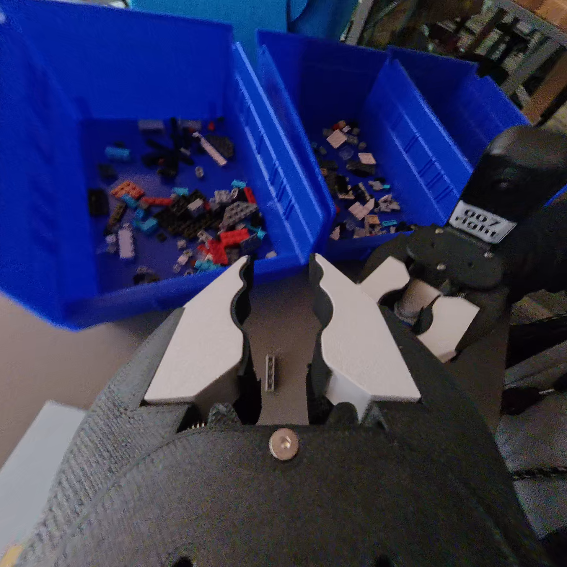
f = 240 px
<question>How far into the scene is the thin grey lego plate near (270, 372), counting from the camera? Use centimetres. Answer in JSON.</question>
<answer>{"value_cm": 23.4}</answer>
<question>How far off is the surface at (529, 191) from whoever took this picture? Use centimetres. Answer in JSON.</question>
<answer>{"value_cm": 14.0}</answer>
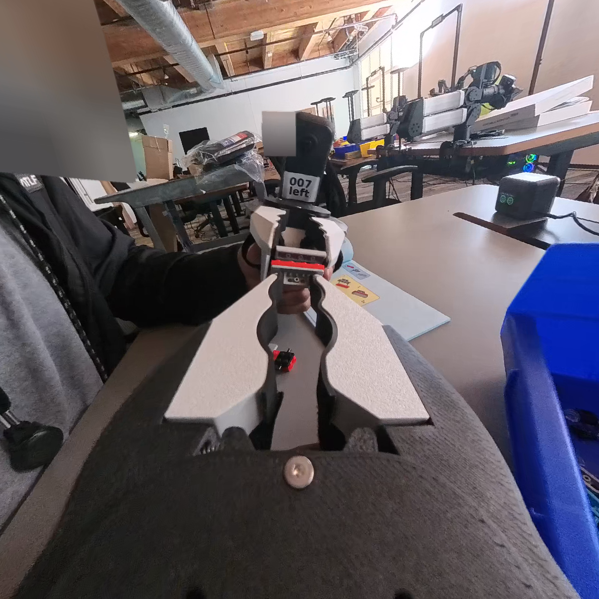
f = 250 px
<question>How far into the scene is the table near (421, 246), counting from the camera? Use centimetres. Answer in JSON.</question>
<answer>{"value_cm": 41.8}</answer>
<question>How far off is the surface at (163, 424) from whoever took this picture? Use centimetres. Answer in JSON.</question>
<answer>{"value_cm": 6.2}</answer>
